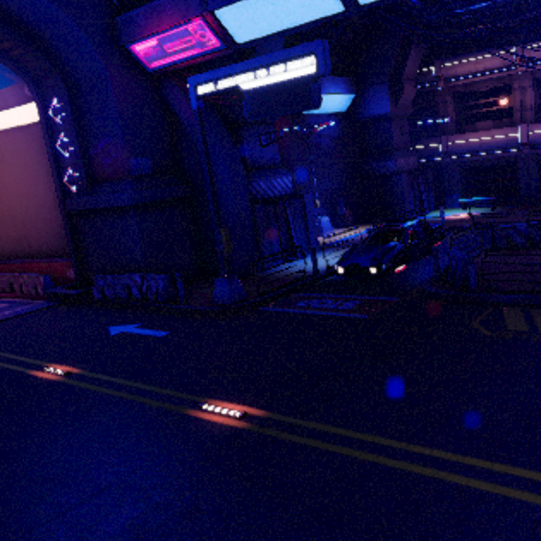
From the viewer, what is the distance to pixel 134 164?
73.2 ft

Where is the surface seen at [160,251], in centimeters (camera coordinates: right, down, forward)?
(-420, -77, 2271)

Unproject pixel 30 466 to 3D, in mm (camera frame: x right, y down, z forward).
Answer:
(-3984, 3319, 9993)

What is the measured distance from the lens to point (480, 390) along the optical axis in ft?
31.4

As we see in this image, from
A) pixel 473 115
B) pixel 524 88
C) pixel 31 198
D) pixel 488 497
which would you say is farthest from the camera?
pixel 473 115

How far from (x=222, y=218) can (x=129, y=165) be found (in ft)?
13.3

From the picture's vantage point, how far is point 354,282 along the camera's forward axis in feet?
63.9

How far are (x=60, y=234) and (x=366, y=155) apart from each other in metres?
18.2

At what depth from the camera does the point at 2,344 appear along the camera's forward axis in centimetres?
1878

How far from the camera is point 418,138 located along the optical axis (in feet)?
118

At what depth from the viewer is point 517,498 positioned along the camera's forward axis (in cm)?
655

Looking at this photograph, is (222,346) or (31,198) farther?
(31,198)

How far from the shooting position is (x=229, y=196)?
22128mm

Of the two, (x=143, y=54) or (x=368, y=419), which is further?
(x=143, y=54)

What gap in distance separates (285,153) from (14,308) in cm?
1507

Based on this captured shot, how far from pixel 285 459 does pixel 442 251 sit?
1605 centimetres

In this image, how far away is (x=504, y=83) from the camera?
31379mm

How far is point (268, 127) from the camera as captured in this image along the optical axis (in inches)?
980

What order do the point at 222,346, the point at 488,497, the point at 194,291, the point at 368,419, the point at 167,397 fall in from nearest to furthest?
the point at 488,497 → the point at 368,419 → the point at 167,397 → the point at 222,346 → the point at 194,291

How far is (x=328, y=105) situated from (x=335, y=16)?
16.3m

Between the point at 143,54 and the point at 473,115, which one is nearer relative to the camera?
the point at 143,54

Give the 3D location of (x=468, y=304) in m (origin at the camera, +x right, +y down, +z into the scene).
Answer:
(5.54, 0.95, 14.68)

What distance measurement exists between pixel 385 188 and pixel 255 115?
61.5 ft
